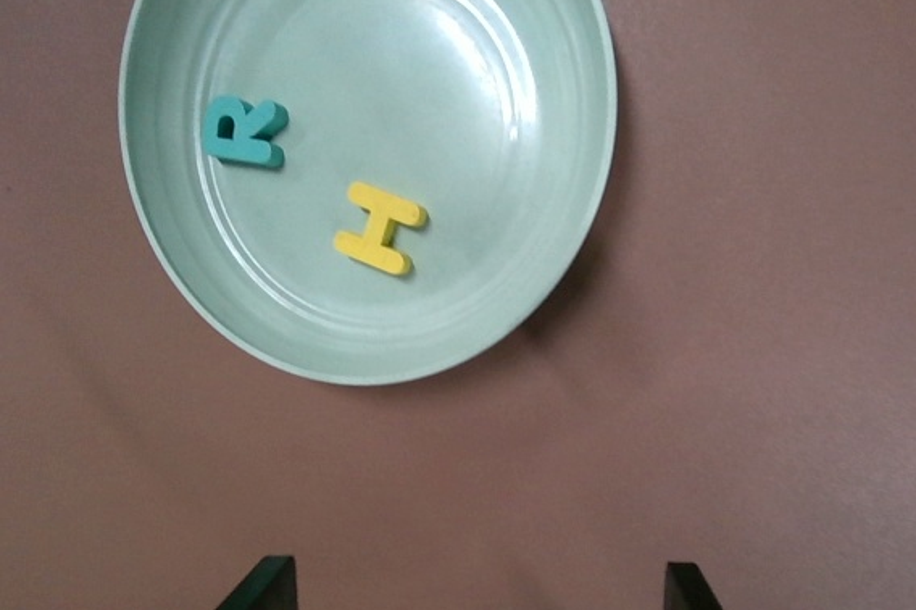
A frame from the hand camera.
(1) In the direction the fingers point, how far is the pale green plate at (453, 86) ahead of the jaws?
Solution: 9.2 centimetres from the fingertips.
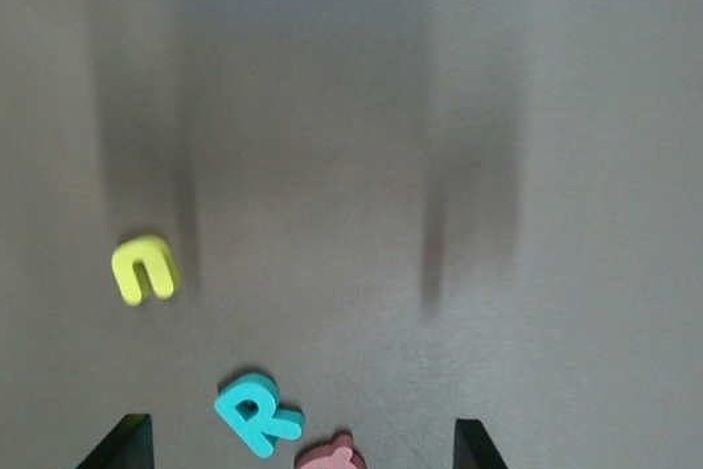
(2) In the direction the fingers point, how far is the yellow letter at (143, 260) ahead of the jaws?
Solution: 4.8 centimetres from the fingertips.
